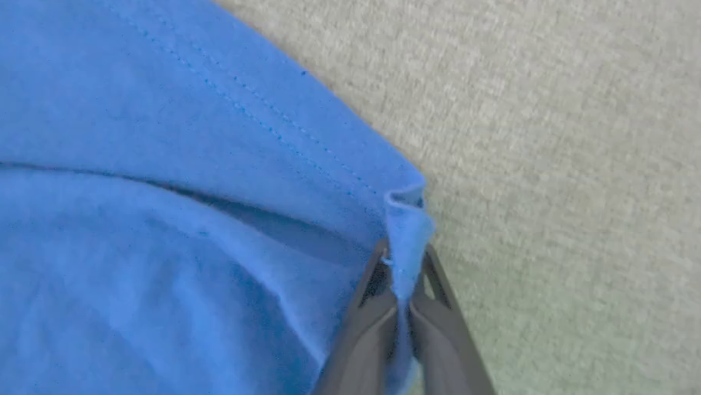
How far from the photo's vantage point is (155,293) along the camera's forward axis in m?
0.099

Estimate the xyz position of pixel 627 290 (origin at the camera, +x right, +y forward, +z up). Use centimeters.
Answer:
(8.1, 10.2, -2.8)

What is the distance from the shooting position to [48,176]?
0.325ft

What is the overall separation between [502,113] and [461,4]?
3.5cm

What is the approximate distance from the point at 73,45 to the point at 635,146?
15.8 centimetres

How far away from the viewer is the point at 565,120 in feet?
0.347

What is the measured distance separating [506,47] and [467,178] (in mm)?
42

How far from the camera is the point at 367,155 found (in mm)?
100

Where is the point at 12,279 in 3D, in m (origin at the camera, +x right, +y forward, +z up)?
(-0.080, 0.099, -0.020)

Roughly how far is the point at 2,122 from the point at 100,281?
0.147ft

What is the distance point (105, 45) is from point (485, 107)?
10.1cm

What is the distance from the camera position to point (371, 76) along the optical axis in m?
0.105

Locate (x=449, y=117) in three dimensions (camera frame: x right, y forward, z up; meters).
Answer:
(0.028, 0.104, 0.022)

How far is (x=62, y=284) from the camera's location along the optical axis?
99 mm

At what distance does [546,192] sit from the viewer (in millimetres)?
103

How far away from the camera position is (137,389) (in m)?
0.098

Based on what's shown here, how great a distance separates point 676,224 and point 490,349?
0.232 ft

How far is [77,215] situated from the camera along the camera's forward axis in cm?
10.0
